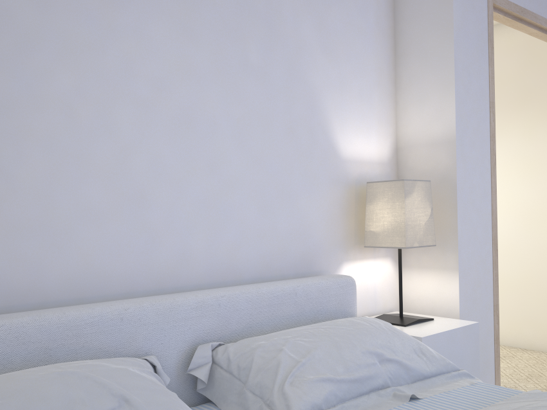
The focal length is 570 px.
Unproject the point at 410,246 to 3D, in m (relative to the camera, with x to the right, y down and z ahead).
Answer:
(0.54, 0.16, 2.25)

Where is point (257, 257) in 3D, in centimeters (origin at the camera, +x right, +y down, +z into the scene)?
(-6, 19, 208)

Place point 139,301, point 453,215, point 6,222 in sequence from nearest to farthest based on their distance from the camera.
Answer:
point 6,222 → point 139,301 → point 453,215

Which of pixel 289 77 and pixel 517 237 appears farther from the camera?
pixel 517 237

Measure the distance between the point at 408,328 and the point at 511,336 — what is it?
103 inches

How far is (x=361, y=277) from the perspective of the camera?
2472 millimetres

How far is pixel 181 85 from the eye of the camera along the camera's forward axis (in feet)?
6.20

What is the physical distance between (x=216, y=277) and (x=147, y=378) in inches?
26.7

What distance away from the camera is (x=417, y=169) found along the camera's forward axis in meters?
2.59

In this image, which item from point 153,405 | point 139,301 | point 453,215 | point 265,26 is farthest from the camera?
point 453,215

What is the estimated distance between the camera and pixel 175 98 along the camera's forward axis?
1874 millimetres

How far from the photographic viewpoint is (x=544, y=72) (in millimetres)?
4249

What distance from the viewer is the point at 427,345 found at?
2067mm

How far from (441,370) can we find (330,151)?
970 mm

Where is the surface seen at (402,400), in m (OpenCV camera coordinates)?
(0.37, 0.57, 1.65)

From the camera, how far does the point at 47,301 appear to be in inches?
61.8

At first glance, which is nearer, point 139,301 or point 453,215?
point 139,301

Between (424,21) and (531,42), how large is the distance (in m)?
2.18

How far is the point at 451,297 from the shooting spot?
8.07 feet

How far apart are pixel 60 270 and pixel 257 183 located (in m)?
0.79

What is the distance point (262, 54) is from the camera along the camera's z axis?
2.13 m

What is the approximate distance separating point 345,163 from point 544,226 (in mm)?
2495

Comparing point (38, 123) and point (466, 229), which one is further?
point (466, 229)
